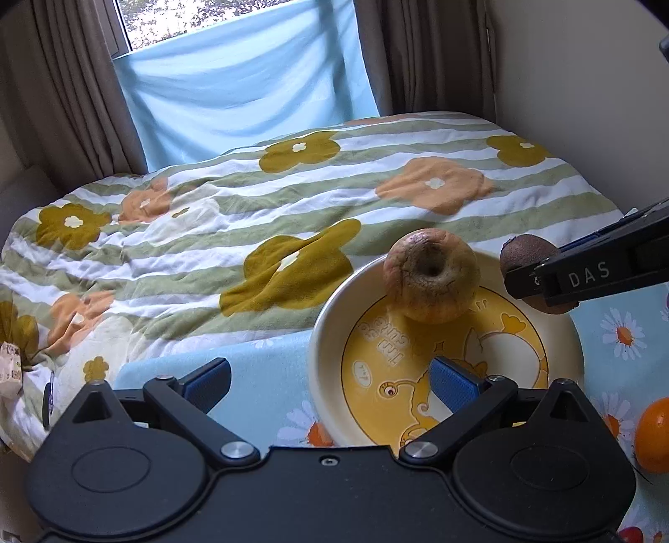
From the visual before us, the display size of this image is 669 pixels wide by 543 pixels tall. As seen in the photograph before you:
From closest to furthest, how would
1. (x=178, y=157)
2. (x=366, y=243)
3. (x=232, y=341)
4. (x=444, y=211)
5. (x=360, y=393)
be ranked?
(x=360, y=393) → (x=232, y=341) → (x=366, y=243) → (x=444, y=211) → (x=178, y=157)

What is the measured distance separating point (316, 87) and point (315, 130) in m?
0.373

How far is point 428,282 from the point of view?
200 mm

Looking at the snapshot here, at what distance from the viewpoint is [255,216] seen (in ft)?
2.463

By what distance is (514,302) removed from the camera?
228 millimetres

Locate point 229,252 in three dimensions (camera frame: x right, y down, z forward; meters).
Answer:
(-0.224, -0.084, 0.675)

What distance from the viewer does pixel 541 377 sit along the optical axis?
0.602 ft

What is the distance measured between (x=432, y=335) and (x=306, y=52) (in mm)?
1357

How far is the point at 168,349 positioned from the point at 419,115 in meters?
1.137

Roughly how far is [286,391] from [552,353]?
206 millimetres

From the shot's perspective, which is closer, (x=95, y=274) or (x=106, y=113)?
(x=95, y=274)

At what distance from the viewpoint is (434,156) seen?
79.0 centimetres

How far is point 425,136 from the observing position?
879 mm

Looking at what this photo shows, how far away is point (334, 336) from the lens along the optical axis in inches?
9.07

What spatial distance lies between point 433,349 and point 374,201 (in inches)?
20.72

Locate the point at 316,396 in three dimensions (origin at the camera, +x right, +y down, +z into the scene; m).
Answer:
(-0.008, 0.066, 0.187)

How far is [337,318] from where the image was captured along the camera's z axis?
23.6cm

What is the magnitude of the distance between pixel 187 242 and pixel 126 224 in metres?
0.361

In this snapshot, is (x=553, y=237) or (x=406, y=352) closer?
(x=406, y=352)

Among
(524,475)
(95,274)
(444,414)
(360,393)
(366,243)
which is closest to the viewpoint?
(524,475)

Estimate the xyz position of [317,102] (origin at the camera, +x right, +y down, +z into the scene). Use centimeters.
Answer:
(-5.6, -84.6, 123.2)

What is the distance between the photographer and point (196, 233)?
0.748 metres

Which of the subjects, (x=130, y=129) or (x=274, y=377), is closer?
(x=274, y=377)
